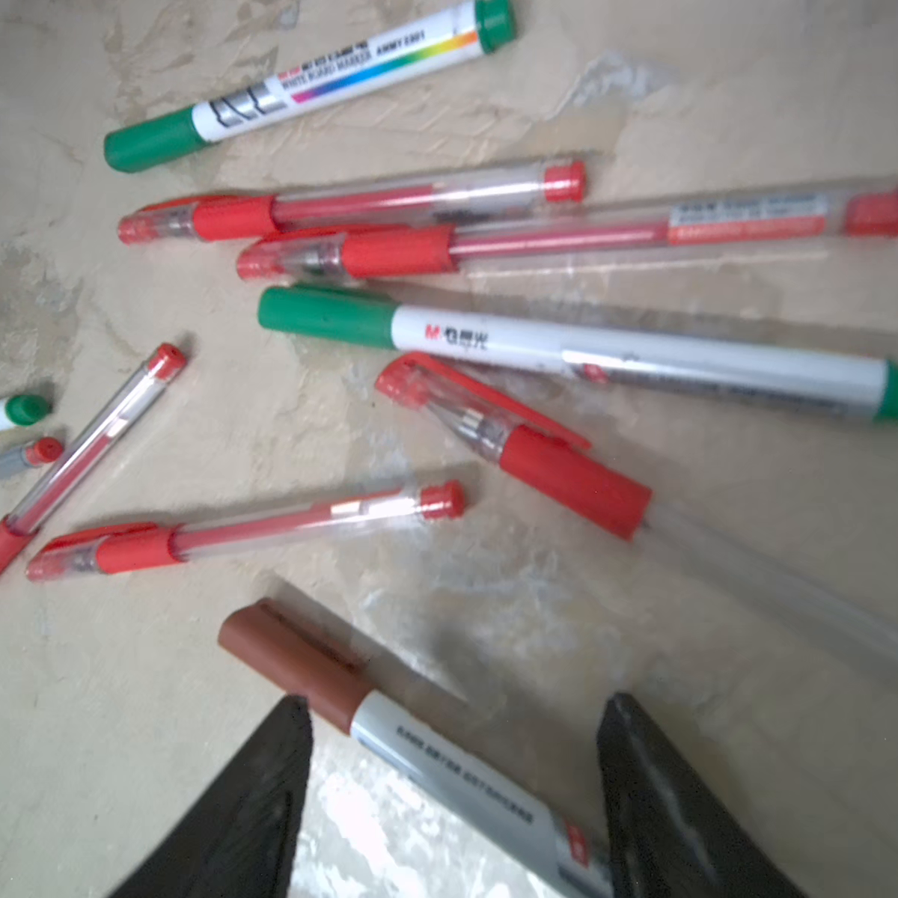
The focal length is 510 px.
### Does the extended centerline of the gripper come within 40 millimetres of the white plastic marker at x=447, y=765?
yes

